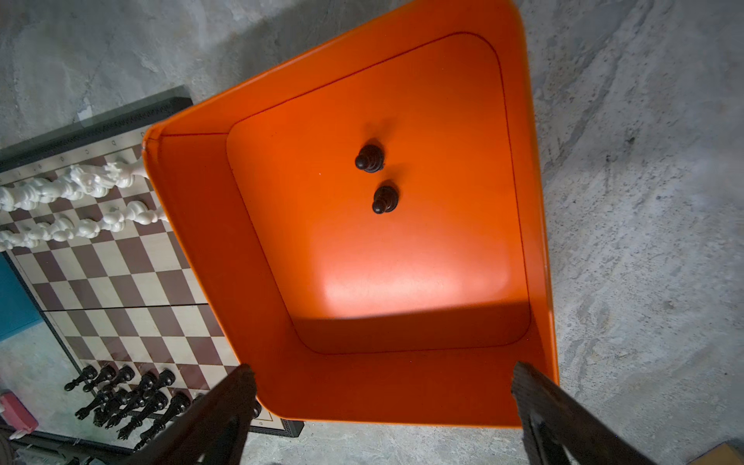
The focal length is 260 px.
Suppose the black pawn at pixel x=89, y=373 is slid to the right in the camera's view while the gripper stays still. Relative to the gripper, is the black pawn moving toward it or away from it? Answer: Toward it
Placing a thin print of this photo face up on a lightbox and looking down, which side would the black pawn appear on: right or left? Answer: Left
